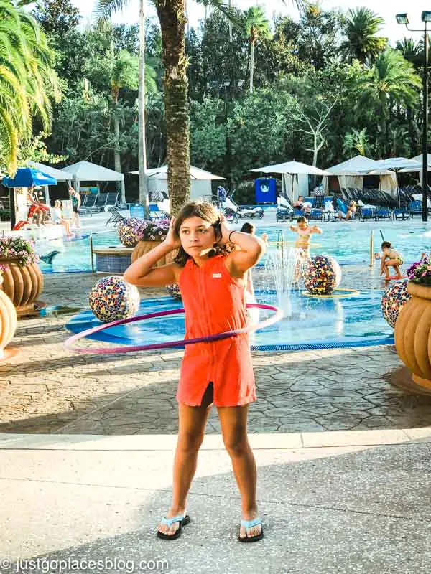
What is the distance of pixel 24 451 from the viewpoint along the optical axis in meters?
5.19

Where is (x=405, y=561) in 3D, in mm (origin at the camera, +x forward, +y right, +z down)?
(3432, 869, 1256)

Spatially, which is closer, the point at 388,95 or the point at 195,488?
the point at 195,488

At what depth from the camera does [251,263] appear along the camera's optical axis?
12.1ft

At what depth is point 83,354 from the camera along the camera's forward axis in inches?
357

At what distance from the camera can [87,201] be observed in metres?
49.5

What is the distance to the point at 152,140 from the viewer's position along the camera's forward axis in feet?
184

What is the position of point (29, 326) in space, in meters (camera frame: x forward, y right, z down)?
(11.02, -2.72, 0.57)

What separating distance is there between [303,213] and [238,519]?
31.5 m

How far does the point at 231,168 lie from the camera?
51719mm

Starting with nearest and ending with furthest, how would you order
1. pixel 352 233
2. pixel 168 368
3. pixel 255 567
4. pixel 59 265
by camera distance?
pixel 255 567, pixel 168 368, pixel 59 265, pixel 352 233

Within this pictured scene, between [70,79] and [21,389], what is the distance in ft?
164

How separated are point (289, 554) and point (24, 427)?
3.21 meters

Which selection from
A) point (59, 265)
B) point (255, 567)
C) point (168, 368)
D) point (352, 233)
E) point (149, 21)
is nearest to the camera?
point (255, 567)

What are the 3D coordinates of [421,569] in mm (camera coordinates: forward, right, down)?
(3354, 919, 1263)

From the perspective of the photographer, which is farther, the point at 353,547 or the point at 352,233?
the point at 352,233

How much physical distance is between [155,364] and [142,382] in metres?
0.82

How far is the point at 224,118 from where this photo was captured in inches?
2062

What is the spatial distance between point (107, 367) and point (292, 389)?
2279mm

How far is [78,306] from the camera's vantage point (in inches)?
508

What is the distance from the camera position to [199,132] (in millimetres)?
50656

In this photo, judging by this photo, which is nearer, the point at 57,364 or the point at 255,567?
the point at 255,567

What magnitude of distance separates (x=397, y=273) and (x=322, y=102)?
37908mm
